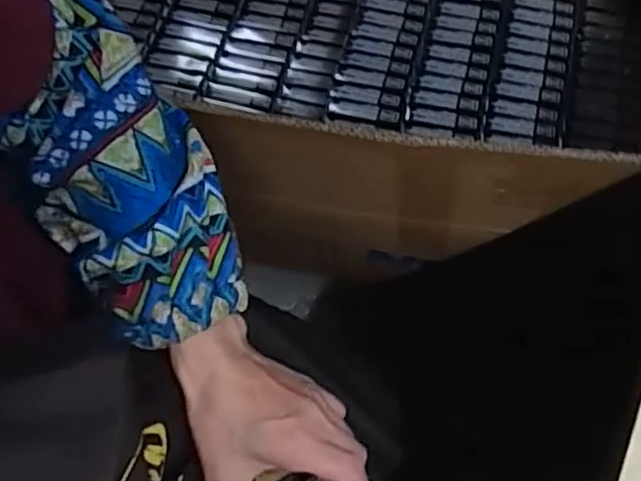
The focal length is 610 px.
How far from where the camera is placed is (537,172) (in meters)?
0.412

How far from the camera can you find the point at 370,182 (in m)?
0.485

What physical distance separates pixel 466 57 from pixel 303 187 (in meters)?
0.213

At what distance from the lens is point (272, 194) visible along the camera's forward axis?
563mm

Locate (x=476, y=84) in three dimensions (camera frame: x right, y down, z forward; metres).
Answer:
(0.149, -0.150, 0.563)

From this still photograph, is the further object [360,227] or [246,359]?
[360,227]

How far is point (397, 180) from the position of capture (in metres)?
0.470

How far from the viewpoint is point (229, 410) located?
0.411 meters

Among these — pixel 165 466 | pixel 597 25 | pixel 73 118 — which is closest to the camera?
pixel 73 118

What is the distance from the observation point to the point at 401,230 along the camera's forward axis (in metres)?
0.580

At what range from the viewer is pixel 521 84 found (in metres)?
0.553

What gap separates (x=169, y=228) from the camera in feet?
1.215

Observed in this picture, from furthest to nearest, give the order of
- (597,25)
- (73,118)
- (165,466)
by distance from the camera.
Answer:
1. (597,25)
2. (165,466)
3. (73,118)

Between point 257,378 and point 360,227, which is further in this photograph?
point 360,227

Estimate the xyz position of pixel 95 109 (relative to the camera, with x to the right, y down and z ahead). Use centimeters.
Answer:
(-12.0, -7.4, 36.8)

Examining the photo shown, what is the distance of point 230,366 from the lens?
1.366 feet

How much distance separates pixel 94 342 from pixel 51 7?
0.562 ft

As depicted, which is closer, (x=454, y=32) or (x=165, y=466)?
(x=165, y=466)

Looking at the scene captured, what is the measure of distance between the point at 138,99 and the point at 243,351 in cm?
16.9

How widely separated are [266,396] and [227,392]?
2.4 centimetres

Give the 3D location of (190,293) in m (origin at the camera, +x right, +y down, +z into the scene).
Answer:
(-0.074, 0.030, 0.396)

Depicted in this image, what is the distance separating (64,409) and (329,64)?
49.2 centimetres
